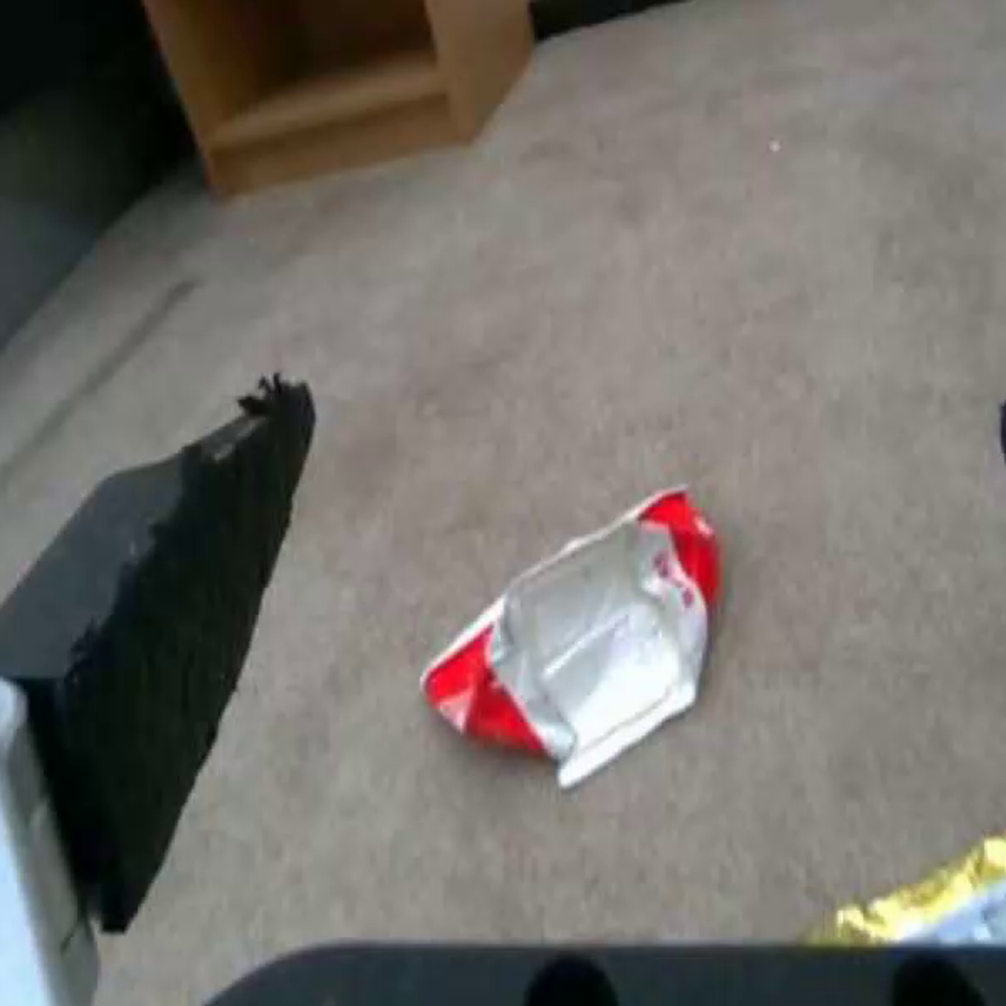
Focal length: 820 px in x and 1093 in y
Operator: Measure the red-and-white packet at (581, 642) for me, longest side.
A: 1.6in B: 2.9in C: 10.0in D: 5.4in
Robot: D
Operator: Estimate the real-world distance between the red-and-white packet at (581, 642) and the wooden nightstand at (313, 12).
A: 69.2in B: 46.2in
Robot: B
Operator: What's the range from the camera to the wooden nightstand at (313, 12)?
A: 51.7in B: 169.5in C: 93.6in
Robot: A
